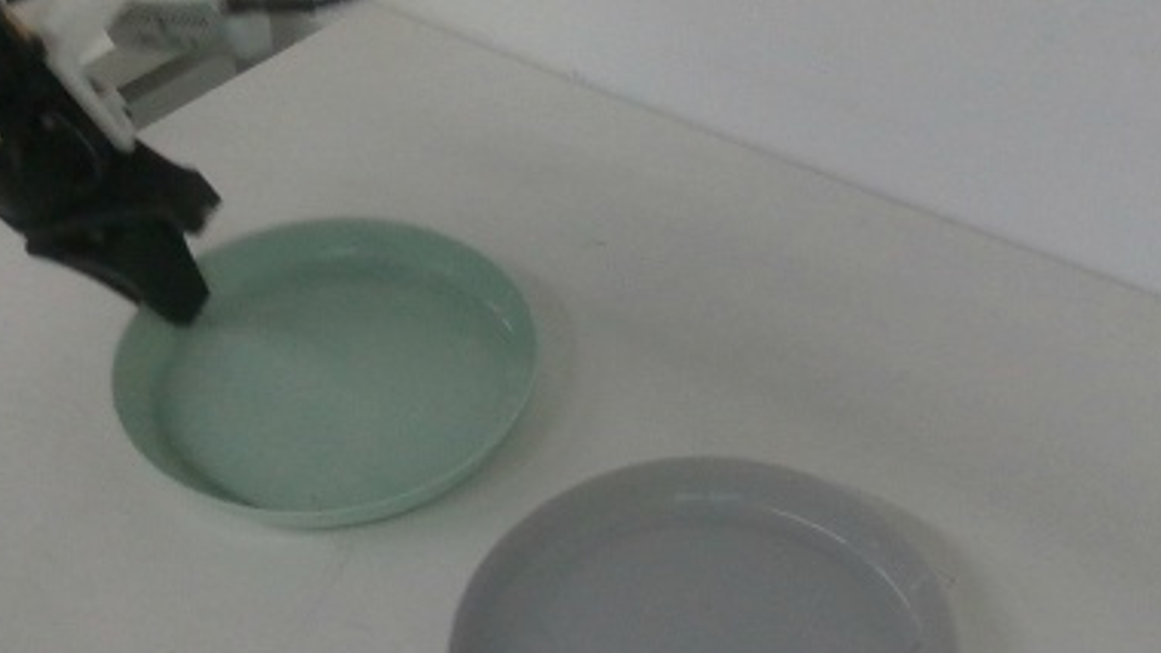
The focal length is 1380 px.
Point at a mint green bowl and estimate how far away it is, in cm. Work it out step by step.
Location: (317, 406)
Edge pixels: (114, 374), (534, 374)
Apparent size = 534 - 114 = 420 px
Real size: about 19.2 cm
Depth = focal length * real size / apparent size = 1380 * 19.2 / 420 = 63.1 cm
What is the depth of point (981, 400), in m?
0.604
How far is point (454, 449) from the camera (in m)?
0.609
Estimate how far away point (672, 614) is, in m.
0.537
